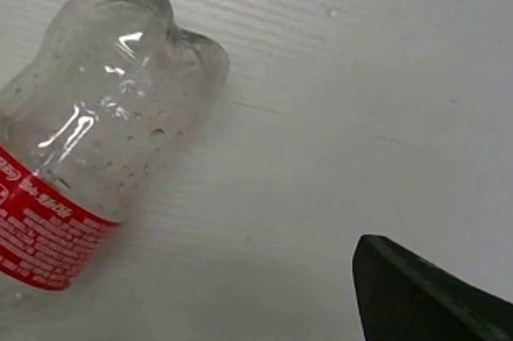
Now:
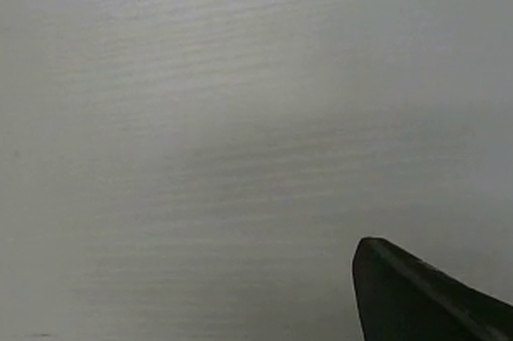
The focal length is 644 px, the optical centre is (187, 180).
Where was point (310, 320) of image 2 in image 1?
out of view
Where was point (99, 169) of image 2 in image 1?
[335, 279]
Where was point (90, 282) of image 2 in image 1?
out of view
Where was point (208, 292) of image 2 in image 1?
out of view
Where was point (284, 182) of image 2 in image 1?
hidden
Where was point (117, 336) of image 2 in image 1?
out of view
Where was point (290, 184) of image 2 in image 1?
hidden
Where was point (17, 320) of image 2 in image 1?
out of view
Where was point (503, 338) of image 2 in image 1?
on the gripper
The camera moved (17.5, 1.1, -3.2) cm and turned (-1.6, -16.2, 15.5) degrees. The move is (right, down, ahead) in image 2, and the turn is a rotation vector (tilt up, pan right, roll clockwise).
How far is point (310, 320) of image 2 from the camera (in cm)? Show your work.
Match in image 1: out of view, so can't triangulate
Depth by eye ≈ 25.7 cm
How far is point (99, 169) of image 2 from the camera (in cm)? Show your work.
Match in image 1: (335, 279)
Lens distortion: small
With the camera's turn undone = (335, 279) rotated by (1.6, 16.2, -15.5) degrees = (565, 197)
Disparity in x = 565 - 99 = 466 px
Pixels from centre = 565 - 187 = 378 px
Depth = (focal length · move right - pixels from centre · move ahead) / disparity = (644 · 17.5 - 378 · (-3.2)) / 466 = (11270 - (-1209.6)) / 466 = 12479.6 / 466 = 26.8 cm
